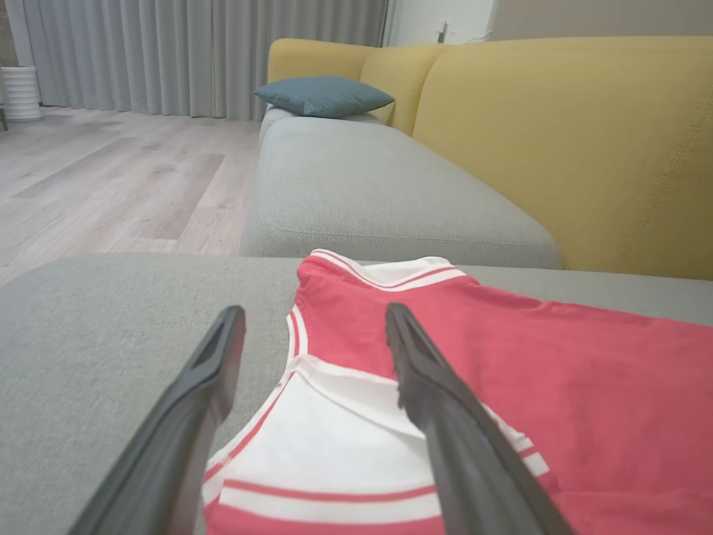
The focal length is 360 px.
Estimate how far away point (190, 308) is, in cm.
31.1
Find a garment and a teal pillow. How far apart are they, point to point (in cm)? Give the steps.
Garment: pixel (581, 403), depth ≈ 23.6 cm
Teal pillow: pixel (325, 95), depth ≈ 153.2 cm
Difference in the image plane ≈ 89.2 cm
Depth difference = 153.2 − 23.6 = 129.6 cm
Distance = √(difference in the image plane² + depth difference²) = √(89.2² + 129.6²) = 157.3 cm
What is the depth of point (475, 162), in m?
1.00
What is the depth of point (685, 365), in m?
0.28
